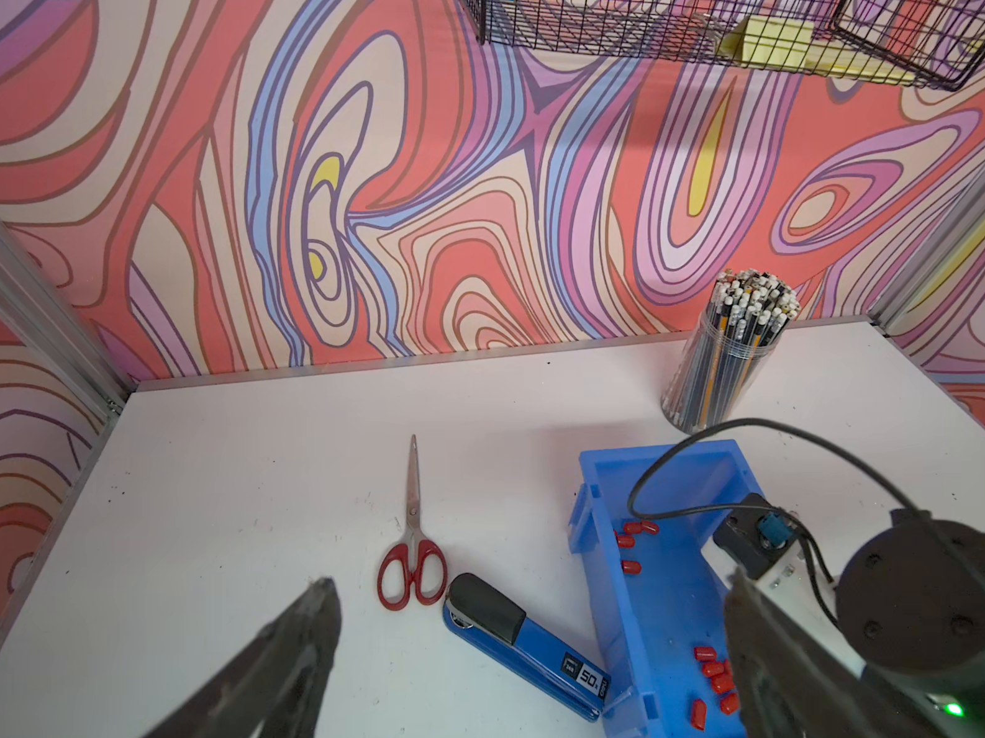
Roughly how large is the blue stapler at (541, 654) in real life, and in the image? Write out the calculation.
Real span: about 14.4 cm
Edges: (447, 592), (605, 697)
Apparent span = sqrt((605 - 447)^2 + (697 - 592)^2) = 190 px
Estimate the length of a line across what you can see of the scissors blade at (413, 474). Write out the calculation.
Real span: about 10.5 cm
Edges: (413, 435), (413, 529)
Apparent span = 529 - 435 = 94 px
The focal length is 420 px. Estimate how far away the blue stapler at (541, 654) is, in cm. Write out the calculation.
Distance from the camera = focal length * real span / apparent span = 420 * 14.4 / 190 = 31.8 cm
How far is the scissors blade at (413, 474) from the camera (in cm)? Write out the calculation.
Distance from the camera = focal length * real span / apparent span = 420 * 10.5 / 94 = 46.9 cm
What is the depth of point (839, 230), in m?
0.627
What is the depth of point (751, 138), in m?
0.505
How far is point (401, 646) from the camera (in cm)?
36.0
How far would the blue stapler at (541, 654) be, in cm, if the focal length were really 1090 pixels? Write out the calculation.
Distance from the camera = focal length * real span / apparent span = 1090 * 14.4 / 190 = 82.6 cm
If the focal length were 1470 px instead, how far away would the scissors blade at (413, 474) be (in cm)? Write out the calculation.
Distance from the camera = focal length * real span / apparent span = 1470 * 10.5 / 94 = 164.2 cm
